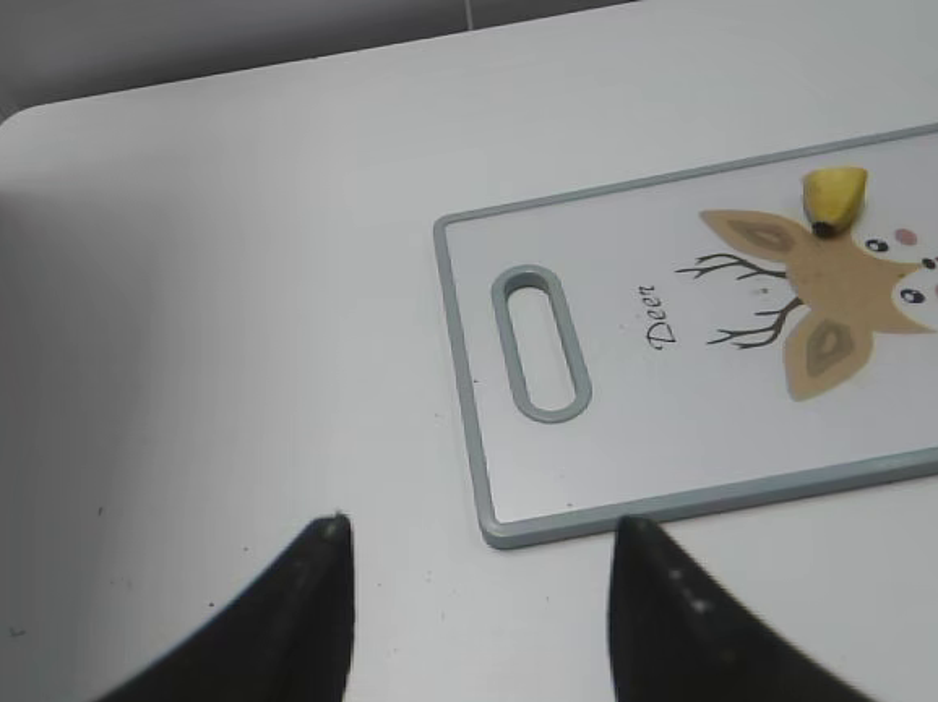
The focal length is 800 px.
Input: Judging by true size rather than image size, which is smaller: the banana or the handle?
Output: The banana
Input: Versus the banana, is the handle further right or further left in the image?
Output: Left
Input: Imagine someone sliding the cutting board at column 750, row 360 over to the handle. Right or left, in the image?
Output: Left
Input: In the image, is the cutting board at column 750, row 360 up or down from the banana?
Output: Down
